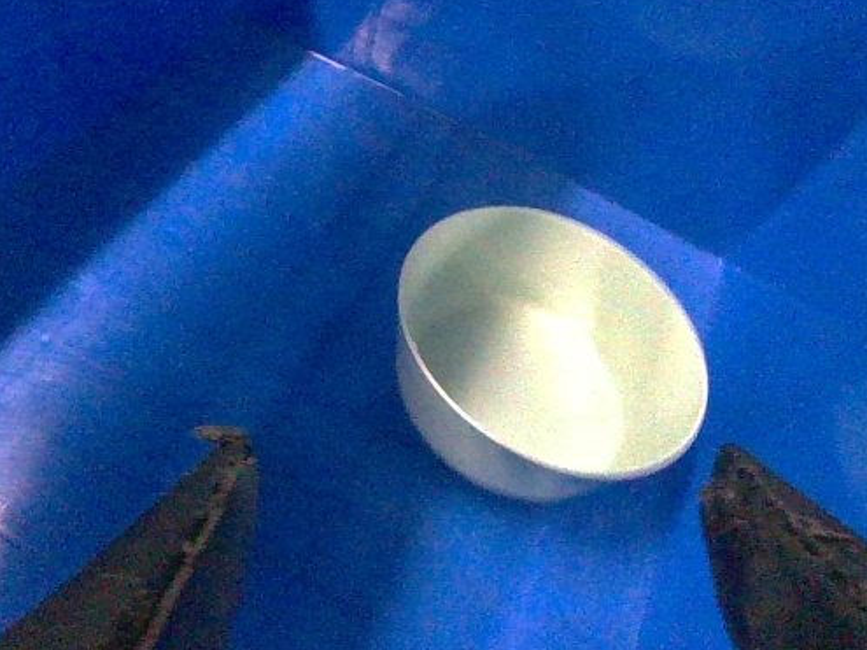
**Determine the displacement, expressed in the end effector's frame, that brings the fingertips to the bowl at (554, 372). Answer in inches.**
right by 1.9, then down by 4.4, then forward by 6.9

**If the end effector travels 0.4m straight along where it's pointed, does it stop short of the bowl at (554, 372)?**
no

